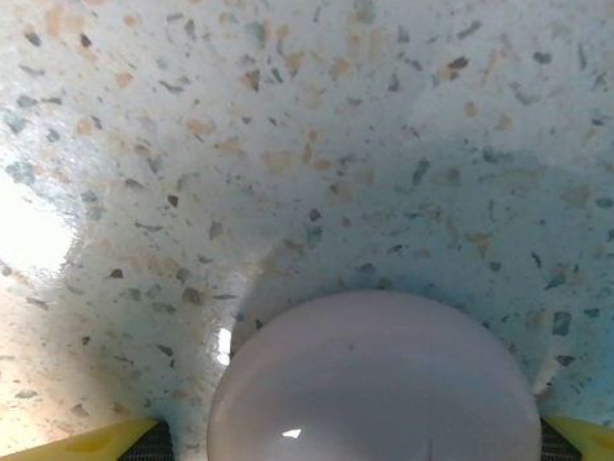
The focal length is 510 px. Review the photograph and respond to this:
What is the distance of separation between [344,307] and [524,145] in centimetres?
3.3

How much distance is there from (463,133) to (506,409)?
38 millimetres

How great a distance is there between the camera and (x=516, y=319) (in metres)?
0.080

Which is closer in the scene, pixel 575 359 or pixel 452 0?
pixel 452 0

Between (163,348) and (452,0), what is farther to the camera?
(163,348)

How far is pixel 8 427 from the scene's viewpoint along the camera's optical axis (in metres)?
0.093

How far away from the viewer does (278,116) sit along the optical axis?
68 millimetres

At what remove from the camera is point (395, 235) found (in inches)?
2.93

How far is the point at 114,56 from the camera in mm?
66

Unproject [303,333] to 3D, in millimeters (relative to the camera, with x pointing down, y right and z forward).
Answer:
(14, 0, 69)

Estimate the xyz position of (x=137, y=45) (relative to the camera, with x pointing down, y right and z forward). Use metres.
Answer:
(-0.023, -0.021, 0.065)

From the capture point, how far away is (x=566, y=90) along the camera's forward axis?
0.065m

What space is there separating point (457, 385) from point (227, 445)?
3.4 centimetres

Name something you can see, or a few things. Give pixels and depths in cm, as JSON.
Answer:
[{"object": "pink charging case", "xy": [375, 427], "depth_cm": 6.6}]

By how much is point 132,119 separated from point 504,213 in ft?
0.173

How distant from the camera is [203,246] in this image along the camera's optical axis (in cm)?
7.6

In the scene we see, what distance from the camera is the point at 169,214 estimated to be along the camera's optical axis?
7.5cm
